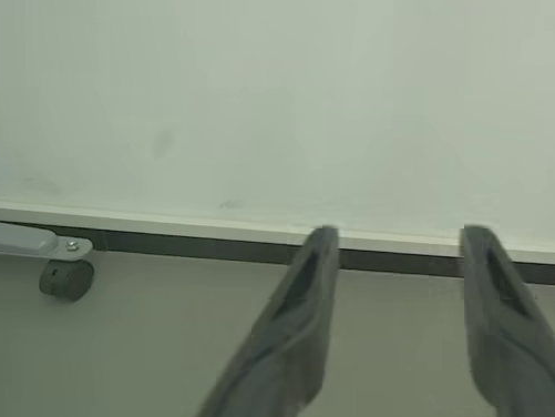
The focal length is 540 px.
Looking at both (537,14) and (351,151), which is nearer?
(537,14)

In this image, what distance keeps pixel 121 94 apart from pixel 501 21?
1.558ft

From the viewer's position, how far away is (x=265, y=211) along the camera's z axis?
791 mm

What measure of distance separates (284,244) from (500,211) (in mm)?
317

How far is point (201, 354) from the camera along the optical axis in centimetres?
70.5

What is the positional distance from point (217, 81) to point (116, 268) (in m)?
0.323

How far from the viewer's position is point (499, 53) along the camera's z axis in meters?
0.611

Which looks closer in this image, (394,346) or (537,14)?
(537,14)

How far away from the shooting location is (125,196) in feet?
2.671

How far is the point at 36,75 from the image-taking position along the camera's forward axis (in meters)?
0.735

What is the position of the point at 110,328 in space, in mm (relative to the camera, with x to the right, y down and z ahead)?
(-210, 156, 745)

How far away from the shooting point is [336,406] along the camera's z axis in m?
0.634

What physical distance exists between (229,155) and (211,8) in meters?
0.189

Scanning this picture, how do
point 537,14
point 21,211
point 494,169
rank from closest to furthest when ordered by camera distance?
point 537,14 → point 494,169 → point 21,211

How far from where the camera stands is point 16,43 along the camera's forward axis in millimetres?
716

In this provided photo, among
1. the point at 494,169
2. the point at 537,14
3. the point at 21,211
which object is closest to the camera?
the point at 537,14

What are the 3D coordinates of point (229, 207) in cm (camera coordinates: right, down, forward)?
(-6.3, 0.0, 79.7)

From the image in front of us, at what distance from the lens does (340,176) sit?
2.427 ft

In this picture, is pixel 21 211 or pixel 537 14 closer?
pixel 537 14

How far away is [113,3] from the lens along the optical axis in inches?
26.30

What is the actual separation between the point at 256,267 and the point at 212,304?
9.1cm

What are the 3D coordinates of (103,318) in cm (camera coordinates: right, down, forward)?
(-22.2, 14.5, 75.8)

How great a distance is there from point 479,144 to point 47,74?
55.1cm
